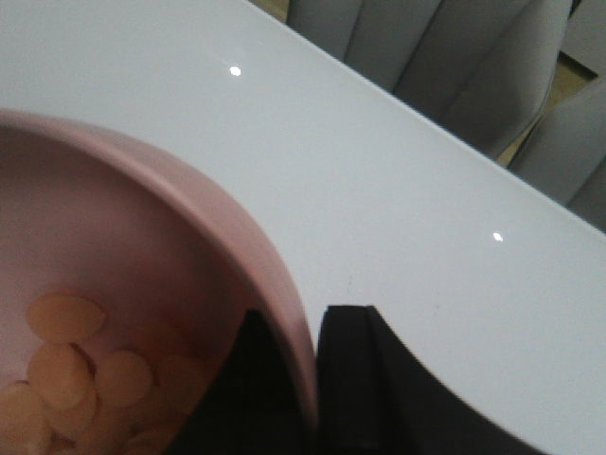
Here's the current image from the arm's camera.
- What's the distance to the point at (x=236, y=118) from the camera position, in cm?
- That's 55.3 centimeters.
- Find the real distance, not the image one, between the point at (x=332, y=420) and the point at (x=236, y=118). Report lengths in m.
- 0.500 meters
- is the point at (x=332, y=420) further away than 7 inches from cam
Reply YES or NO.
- NO
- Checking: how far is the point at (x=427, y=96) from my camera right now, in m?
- About 0.910 meters.
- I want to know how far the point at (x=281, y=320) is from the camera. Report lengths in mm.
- The depth is 98 millimeters.
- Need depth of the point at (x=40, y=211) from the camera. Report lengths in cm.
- Its depth is about 14.1 centimeters.
